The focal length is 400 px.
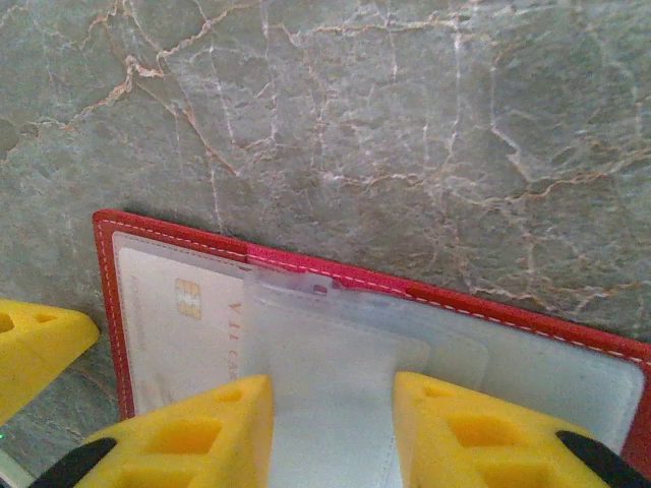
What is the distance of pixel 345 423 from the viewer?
0.330ft

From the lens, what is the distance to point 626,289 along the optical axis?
0.233ft

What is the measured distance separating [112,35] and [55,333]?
0.337ft

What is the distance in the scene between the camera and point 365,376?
9.4 cm

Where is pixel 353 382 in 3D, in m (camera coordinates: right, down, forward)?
(0.006, 0.034, 0.096)

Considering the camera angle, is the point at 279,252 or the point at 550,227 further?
the point at 279,252

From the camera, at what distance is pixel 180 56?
0.330 ft

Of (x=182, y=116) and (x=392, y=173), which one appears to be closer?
(x=392, y=173)

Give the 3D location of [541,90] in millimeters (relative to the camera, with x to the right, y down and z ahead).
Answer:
(37, -26, 68)

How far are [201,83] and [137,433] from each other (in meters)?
0.080

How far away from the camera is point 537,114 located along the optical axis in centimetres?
7.0

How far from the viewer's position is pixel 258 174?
100mm

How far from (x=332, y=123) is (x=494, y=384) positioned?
65mm

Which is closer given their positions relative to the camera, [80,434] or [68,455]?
[68,455]

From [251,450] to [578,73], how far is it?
0.283 feet

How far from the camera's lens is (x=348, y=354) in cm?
9.4

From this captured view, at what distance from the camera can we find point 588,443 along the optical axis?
6.0 centimetres

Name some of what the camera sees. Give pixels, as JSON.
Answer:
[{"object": "loose clear sleeve leaf", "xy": [336, 356]}]
